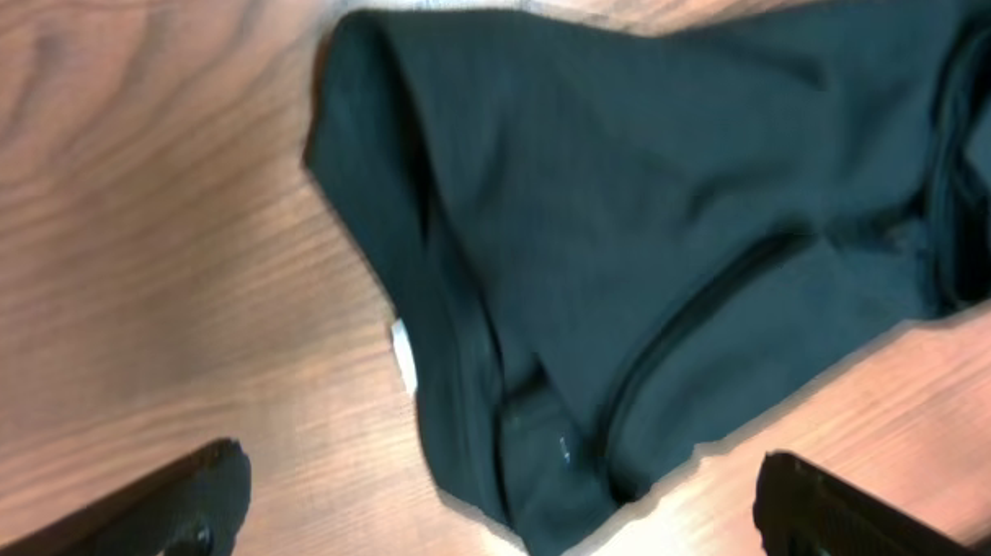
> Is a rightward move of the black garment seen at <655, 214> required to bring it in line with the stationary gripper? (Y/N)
N
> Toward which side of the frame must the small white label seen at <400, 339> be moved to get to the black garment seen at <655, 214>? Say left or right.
Right
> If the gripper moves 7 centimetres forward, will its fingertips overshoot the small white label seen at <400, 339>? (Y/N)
N
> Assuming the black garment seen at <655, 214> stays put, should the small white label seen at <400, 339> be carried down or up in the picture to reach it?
Up
